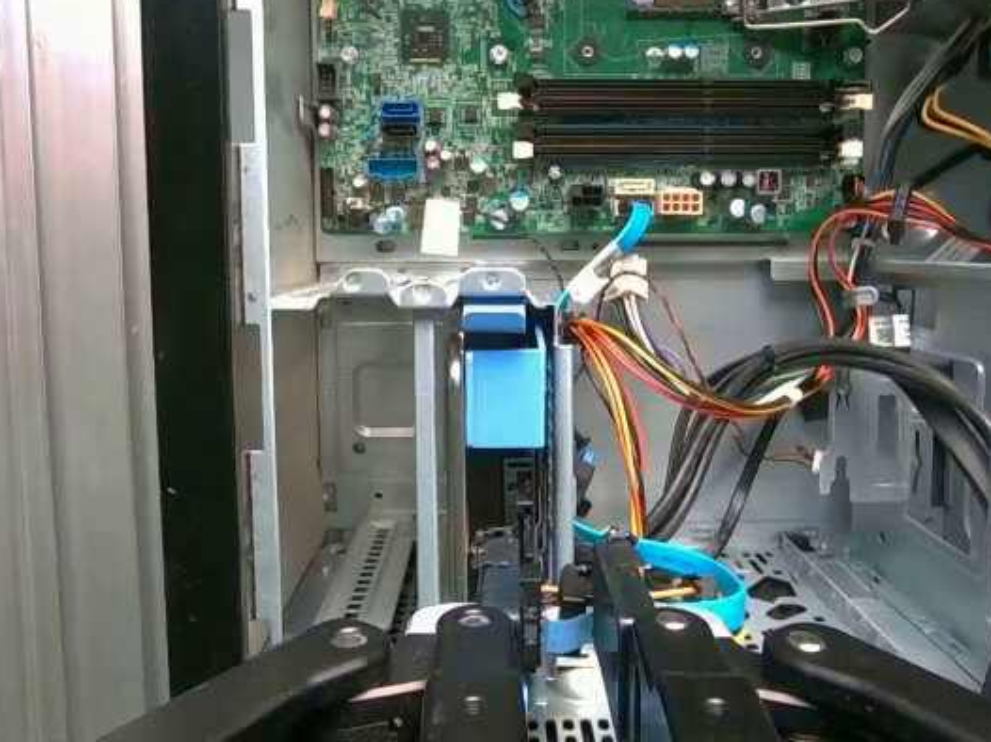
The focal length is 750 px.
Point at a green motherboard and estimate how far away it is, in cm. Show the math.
Position in the image: (543, 63)
Opposite edges: (319, 37), (863, 37)
Span in the image = 863 - 319 = 544 px
Real span ≈ 24.5 cm
Distance from the camera = focal length * real span / span in the image = 750 * 24.5 / 544 = 33.8 cm
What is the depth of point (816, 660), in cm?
10.0
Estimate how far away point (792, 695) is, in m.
0.099
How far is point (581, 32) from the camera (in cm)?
33.4
